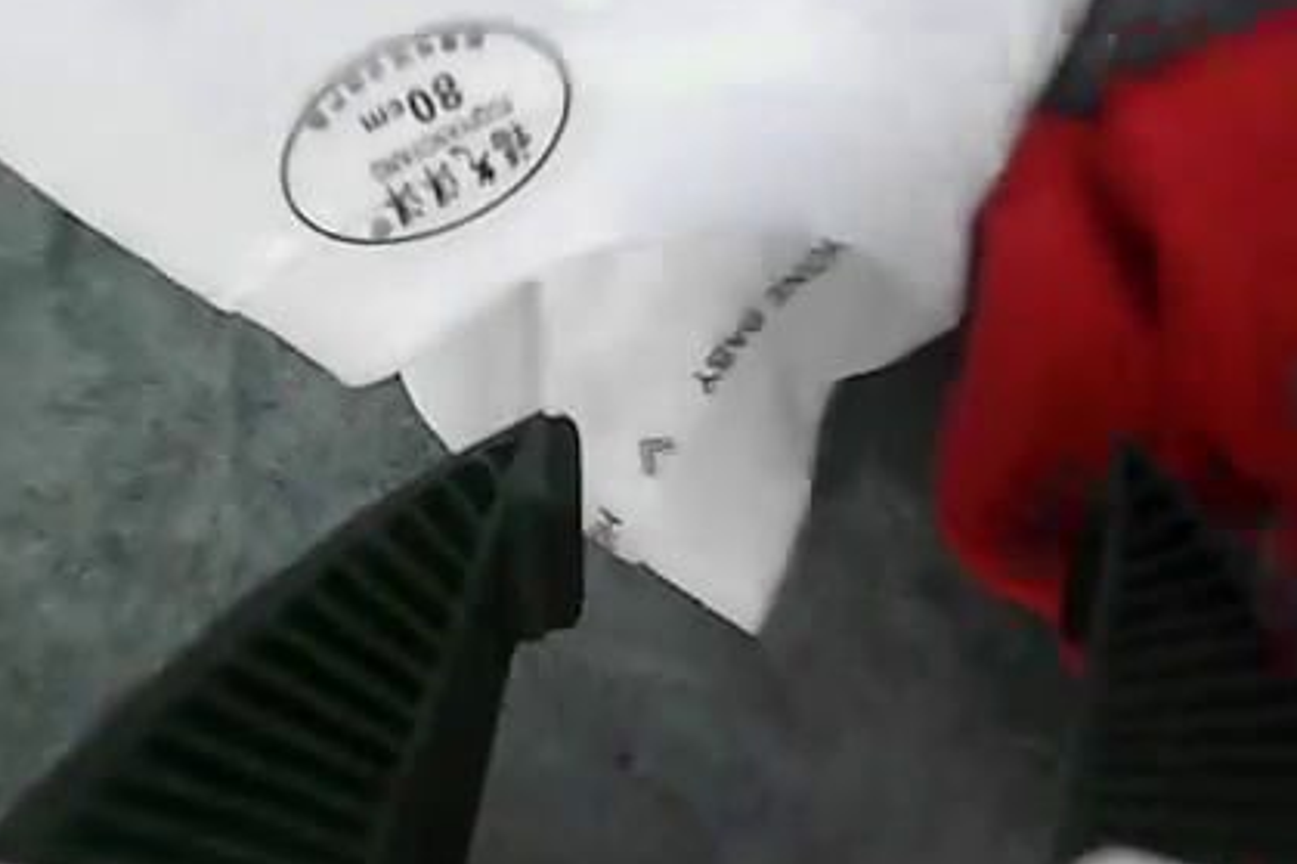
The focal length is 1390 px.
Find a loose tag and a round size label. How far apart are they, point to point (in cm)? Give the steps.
Loose tag: at (679, 422), depth: about 18.2 cm
Round size label: at (428, 131), depth: about 17.9 cm
Difference in the image plane: about 5.0 cm
Depth difference = 18.2 - 17.9 = 0.3 cm
Total distance = sqrt(difference in the image plane^2 + depth difference^2) = sqrt(5.0^2 + 0.3^2) = 5.0 cm
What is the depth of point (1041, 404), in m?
0.164
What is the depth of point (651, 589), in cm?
19.9
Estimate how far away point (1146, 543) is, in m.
0.108
